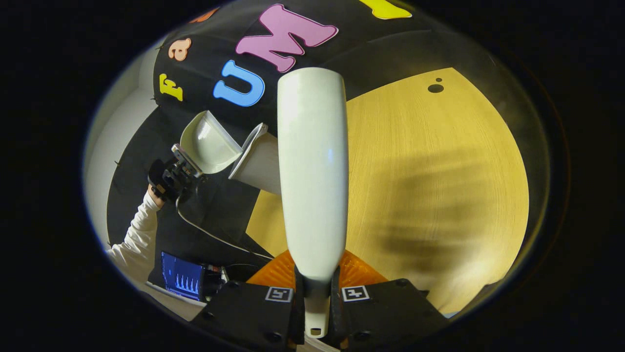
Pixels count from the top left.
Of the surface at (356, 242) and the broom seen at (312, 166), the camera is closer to the broom seen at (312, 166).
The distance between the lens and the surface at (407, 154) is 275 millimeters.
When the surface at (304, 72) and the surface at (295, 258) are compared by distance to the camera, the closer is the surface at (304, 72).
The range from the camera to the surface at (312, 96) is 68 millimeters.
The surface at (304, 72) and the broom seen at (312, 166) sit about 61 millimeters from each other.
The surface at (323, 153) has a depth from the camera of 74 millimeters.
